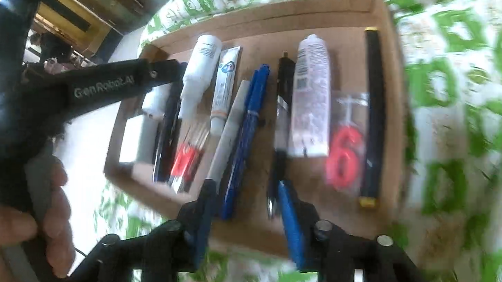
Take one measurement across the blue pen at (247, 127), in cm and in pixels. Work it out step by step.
True size ≈ 13.9 cm
Edges: (226, 219), (263, 64)
Apparent size = √((263 - 226)² + (219 - 64)²) = 159 px
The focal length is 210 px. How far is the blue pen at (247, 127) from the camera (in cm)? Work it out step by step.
Distance = focal length · true size / apparent size = 210 · 13.9 / 159 = 18.4 cm
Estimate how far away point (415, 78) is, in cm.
12.0
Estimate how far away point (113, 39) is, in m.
1.991
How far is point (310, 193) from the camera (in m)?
0.143
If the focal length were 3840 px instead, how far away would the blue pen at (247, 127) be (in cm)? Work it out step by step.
Distance = focal length · true size / apparent size = 3840 · 13.9 / 159 = 335.7 cm
